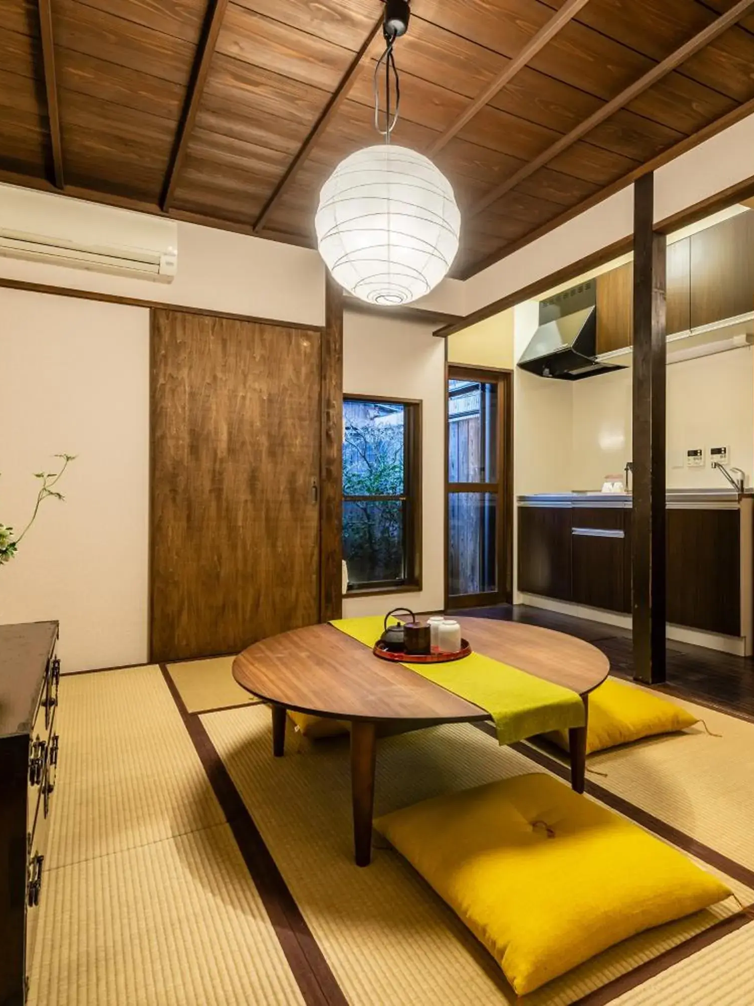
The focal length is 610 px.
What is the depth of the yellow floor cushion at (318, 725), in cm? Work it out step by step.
Edge pixels: (288, 717), (349, 728)
Real span ~ 24.3 cm
Span in the image = sqrt((349 - 288)**2 + (728 - 717)**2) = 62 px
Depth = focal length * real span / span in the image = 610 * 24.3 / 62 = 239.1 cm
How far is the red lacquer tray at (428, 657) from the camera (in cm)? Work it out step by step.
Edge pixels: (372, 653), (471, 652)
Real span ~ 32.9 cm
Span in the image = sqrt((471 - 372)**2 + (653 - 652)**2) = 99 px
Depth = focal length * real span / span in the image = 610 * 32.9 / 99 = 202.7 cm
